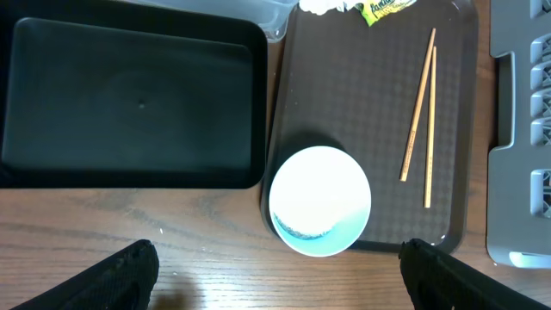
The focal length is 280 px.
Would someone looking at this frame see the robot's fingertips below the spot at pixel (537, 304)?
no

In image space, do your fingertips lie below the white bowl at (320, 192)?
yes

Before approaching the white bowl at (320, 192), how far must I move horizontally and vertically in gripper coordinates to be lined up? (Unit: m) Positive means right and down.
+0.053, +0.119

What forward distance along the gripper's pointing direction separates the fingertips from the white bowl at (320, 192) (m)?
0.217

